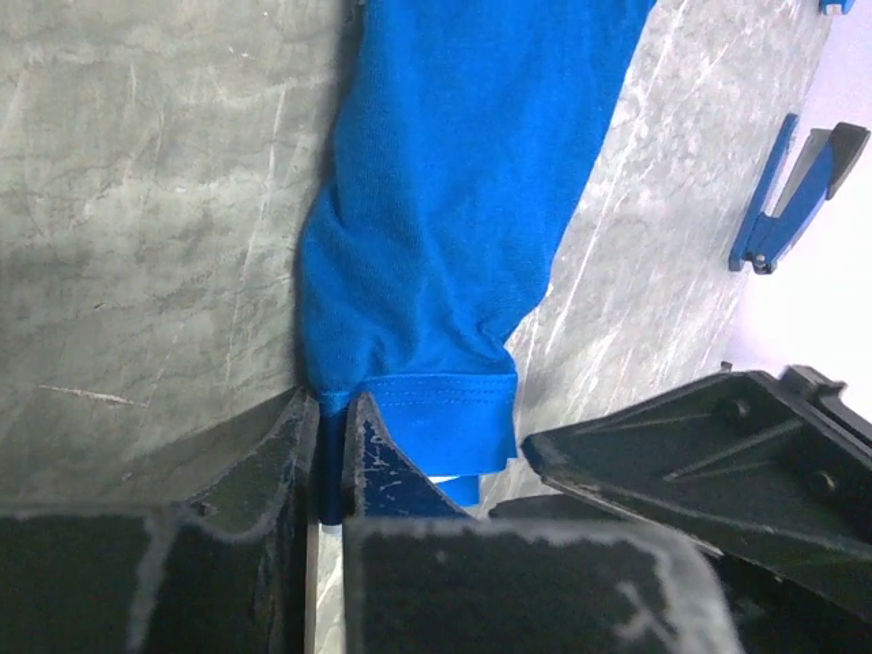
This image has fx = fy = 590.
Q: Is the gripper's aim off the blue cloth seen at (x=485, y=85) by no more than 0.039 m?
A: no
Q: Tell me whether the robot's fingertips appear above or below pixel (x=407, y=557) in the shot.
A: In the shot, the robot's fingertips are above pixel (x=407, y=557).
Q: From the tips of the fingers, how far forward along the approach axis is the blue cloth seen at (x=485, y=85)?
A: Close to 6.4 cm.
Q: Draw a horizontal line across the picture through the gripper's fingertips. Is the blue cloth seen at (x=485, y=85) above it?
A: Yes.
